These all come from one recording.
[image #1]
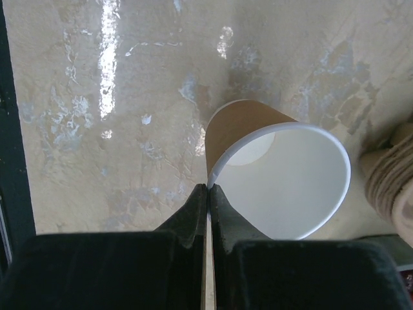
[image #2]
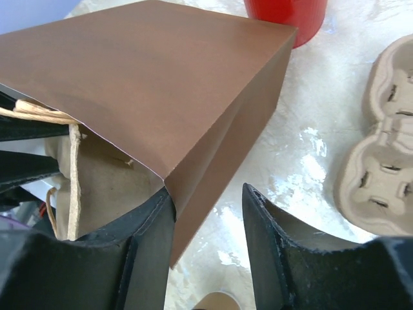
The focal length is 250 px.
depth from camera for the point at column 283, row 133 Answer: 36cm
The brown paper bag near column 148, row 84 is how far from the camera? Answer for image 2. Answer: 16cm
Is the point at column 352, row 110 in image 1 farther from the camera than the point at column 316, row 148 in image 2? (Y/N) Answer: N
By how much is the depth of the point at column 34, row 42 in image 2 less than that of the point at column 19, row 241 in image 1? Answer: 9cm
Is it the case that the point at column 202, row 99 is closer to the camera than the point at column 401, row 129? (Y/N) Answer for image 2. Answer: Y
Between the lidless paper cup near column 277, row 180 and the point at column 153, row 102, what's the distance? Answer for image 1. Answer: 12cm
